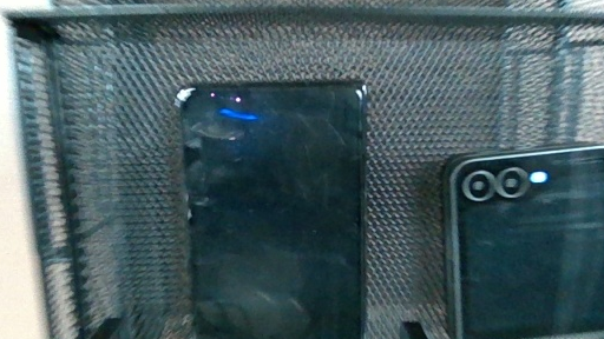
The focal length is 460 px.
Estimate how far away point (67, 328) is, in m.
0.183
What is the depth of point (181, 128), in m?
0.170
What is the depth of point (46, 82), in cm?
16.9
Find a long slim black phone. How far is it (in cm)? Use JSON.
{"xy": [273, 248], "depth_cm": 17.7}
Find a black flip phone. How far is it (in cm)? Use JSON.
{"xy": [537, 248], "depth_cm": 18.3}
